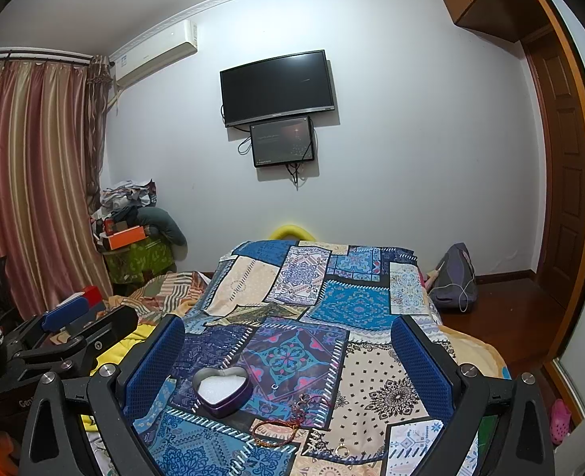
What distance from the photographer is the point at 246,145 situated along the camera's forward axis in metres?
1.618

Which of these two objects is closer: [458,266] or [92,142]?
[458,266]

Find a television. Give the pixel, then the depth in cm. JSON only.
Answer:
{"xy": [277, 89], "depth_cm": 139.6}

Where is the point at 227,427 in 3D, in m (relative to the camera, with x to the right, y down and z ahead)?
(-0.097, 0.284, 0.282)

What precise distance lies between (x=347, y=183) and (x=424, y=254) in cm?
74.7

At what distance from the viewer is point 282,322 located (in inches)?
21.58

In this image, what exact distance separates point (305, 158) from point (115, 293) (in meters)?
1.846

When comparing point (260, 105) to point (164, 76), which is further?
point (164, 76)

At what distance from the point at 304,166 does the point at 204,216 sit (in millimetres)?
849

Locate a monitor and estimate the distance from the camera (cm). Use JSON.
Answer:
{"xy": [283, 142], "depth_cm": 148.9}

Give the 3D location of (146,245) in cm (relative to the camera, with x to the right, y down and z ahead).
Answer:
(-107.9, 4.5, 160.1)

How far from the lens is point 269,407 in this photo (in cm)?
33.5

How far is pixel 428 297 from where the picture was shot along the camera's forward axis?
2.470ft

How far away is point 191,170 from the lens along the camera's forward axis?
174.1 centimetres

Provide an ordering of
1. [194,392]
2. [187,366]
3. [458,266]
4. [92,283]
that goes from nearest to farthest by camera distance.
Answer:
[194,392] → [187,366] → [458,266] → [92,283]

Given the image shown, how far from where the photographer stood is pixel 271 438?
27.1 centimetres

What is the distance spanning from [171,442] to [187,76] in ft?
7.042

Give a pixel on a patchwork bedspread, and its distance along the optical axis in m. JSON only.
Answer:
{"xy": [357, 304], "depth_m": 0.727}

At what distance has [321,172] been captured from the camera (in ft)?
5.179

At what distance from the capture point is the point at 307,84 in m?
1.356
